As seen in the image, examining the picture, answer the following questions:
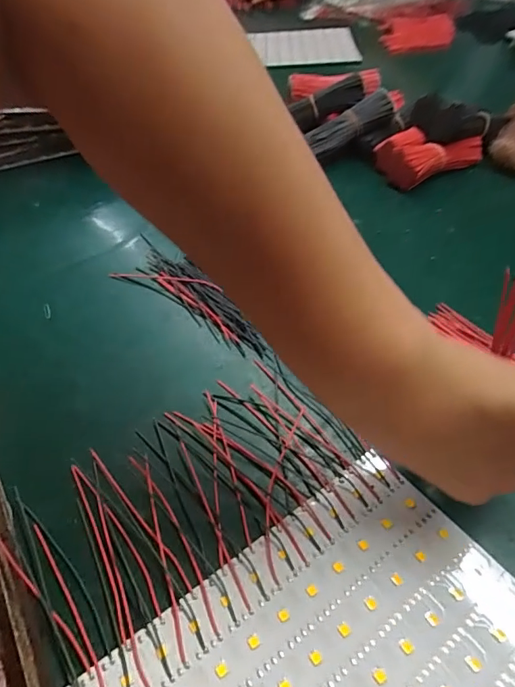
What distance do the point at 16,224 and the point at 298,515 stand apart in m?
0.47

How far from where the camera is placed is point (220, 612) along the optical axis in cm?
23.8

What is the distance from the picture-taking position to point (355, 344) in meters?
0.19

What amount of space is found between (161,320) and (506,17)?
946 millimetres

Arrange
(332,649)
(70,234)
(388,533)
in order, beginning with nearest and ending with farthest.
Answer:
1. (332,649)
2. (388,533)
3. (70,234)

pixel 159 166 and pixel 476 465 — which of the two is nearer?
pixel 159 166

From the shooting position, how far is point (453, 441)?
202mm

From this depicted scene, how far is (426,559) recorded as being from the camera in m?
0.25

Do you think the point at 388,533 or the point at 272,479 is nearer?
the point at 388,533

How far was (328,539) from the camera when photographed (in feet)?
0.86

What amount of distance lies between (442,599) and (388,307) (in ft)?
0.54

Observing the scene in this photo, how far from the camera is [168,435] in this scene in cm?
31.7

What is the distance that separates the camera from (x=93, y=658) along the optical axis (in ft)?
0.73

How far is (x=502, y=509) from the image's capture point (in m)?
0.29

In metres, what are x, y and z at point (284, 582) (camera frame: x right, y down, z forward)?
(0.014, 0.130, 0.247)

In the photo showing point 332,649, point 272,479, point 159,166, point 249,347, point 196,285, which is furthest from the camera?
point 196,285

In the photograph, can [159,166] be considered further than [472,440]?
No

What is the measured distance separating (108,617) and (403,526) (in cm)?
16.8

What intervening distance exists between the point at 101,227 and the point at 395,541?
1.399 ft

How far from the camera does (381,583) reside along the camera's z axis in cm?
24.5

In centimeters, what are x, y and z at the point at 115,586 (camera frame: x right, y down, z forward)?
(-7.8, 13.3, 25.0)

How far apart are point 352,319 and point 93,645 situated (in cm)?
20.6

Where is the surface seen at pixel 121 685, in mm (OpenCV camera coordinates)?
(-64, 163, 215)
